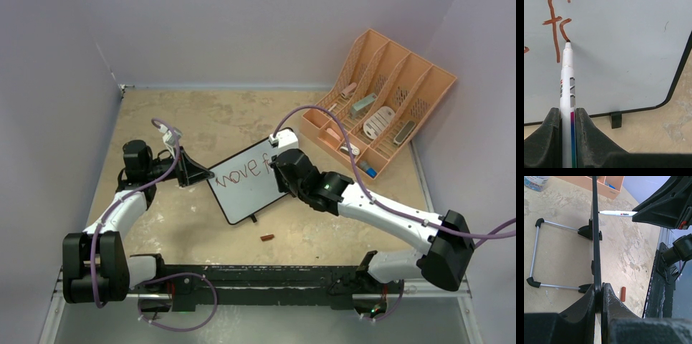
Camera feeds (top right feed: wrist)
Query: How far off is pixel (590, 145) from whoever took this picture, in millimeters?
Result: 84
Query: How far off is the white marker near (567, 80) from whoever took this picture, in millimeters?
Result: 153
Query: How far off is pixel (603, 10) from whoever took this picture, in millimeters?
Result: 169
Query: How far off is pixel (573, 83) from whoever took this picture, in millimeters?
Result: 156
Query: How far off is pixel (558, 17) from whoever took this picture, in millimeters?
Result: 165
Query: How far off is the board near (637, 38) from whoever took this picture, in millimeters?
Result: 197
